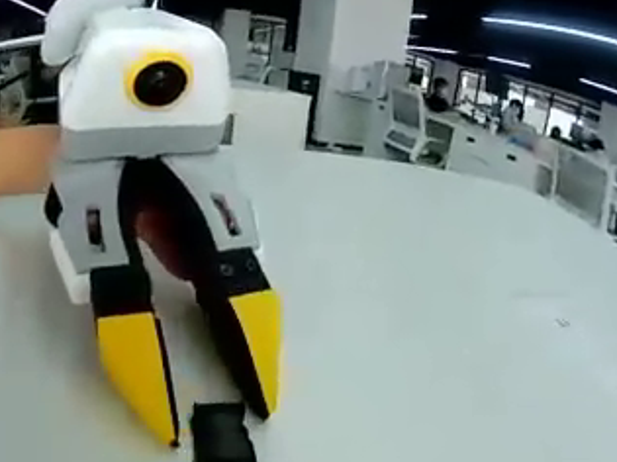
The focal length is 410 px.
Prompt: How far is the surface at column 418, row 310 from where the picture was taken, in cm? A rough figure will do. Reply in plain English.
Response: The range from the camera to the surface at column 418, row 310 is 24 centimetres.

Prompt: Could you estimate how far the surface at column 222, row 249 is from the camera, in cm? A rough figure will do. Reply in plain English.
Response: The distance between the lens and the surface at column 222, row 249 is 17 centimetres.

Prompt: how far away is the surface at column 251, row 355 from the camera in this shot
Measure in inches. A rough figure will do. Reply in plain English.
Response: In this image, the depth of the surface at column 251, row 355 is roughly 6 inches.

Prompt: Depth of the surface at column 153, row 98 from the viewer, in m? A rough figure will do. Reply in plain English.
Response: From the lens, the surface at column 153, row 98 is about 0.16 metres away.

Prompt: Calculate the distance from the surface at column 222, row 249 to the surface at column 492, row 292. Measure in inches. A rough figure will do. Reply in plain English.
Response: The vector from the surface at column 222, row 249 to the surface at column 492, row 292 has a length of 9 inches.

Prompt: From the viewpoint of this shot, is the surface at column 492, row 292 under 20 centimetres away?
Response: No.

